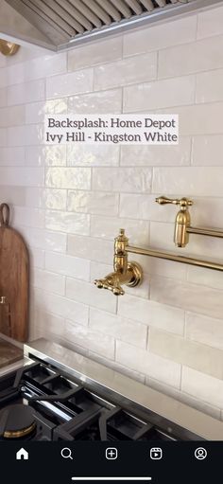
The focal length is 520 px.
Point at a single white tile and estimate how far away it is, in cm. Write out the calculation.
Position in the image: (160, 36)
Edge pixels: (124, 46), (196, 26)
Size in pixels = √((196 - 124)² + (46 - 26)²) = 75 px
Real size ≈ 17.1 cm
Depth = focal length · real size / size in pixels = 520 · 17.1 / 75 = 118.6 cm
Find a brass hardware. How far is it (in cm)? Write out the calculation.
Position in the image: (121, 269)
Edge pixels: (116, 295), (124, 230)
Size in pixels = √((124 - 116)² + (295 - 230)²) = 65 px
Real size ≈ 15.3 cm
Depth = focal length · real size / size in pixels = 520 · 15.3 / 65 = 122.4 cm
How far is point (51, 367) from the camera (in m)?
1.378
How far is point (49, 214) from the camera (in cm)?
148.4
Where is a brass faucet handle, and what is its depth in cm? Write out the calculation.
Position in the image: (175, 201)
Edge pixels: (156, 199), (193, 203)
Size in pixels = √((193 - 156)² + (203 - 199)²) = 37 px
Real size ≈ 8.1 cm
Depth = focal length · real size / size in pixels = 520 · 8.1 / 37 = 113.8 cm
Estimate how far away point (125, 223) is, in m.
1.301
